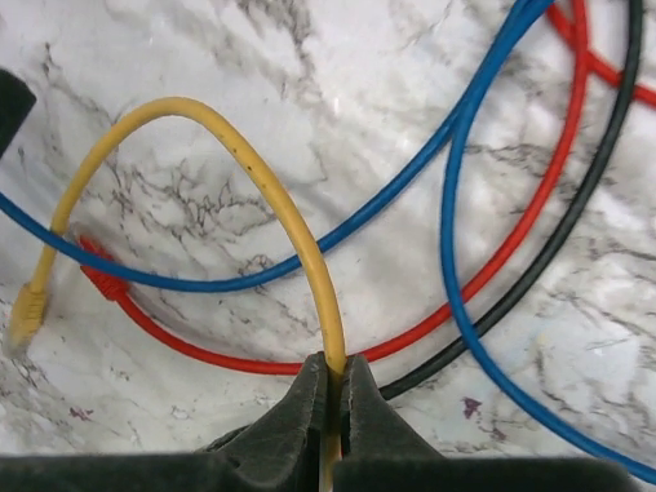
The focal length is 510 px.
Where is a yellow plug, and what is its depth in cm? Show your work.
Location: (30, 304)
Edge pixels: (11, 317), (41, 325)
Size in pixels = sqrt((41 - 11)^2 + (325 - 317)^2) = 31 px
Real size ≈ 1.6 cm
Depth = focal length * real size / size in pixels = 510 * 1.6 / 31 = 26.3 cm
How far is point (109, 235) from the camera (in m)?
0.250
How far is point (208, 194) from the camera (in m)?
0.237
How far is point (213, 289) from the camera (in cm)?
23.2
